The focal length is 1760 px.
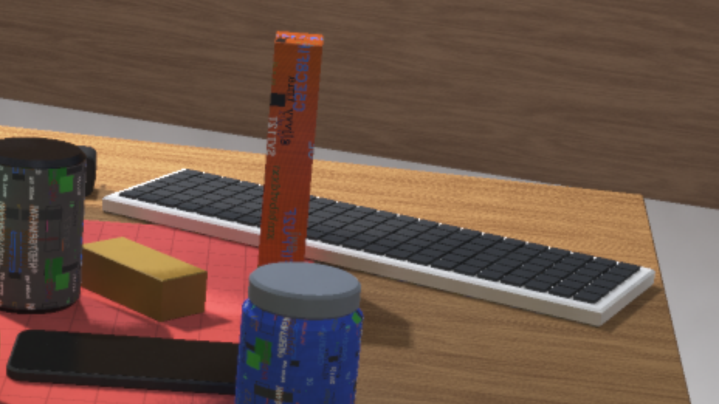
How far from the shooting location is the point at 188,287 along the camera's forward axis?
3.999 feet

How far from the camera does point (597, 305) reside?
1.291 m

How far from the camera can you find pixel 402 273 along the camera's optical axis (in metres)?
1.346

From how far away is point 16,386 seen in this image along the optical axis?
1.071m

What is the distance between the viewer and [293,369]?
0.999m

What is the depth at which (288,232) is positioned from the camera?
1.304m

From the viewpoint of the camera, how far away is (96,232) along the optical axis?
140.0 cm

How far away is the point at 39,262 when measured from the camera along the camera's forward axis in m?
1.186

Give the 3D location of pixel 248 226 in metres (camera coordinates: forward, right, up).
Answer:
(1.407, -0.089, -0.020)
